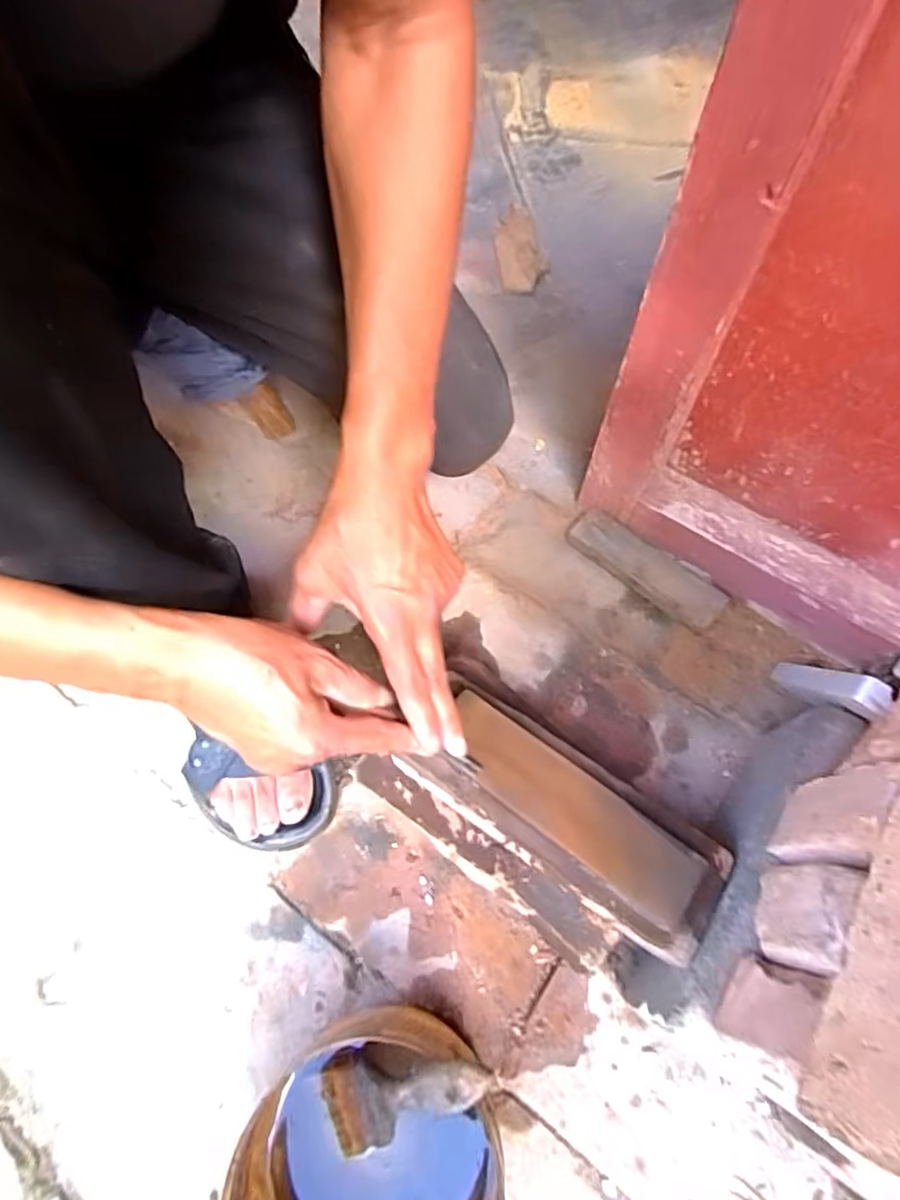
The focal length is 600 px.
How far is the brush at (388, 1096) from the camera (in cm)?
36.2
